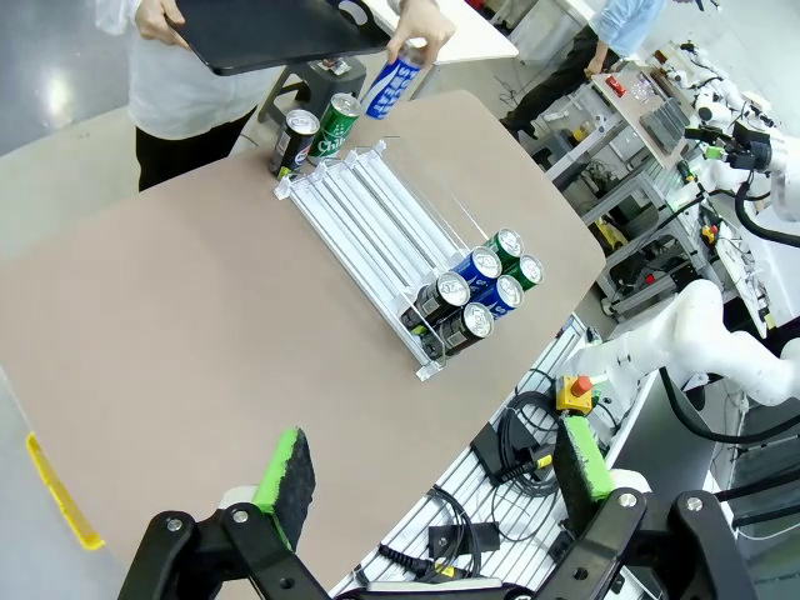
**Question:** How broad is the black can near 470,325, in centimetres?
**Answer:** 4.8 centimetres

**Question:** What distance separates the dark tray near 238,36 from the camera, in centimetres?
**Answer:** 57.3 centimetres

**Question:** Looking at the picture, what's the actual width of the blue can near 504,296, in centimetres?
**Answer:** 5.9 centimetres

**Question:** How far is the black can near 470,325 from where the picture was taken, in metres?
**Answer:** 0.602 metres

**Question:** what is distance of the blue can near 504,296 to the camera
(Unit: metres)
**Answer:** 0.632 metres

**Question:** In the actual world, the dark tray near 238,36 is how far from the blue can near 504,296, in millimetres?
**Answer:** 561 millimetres

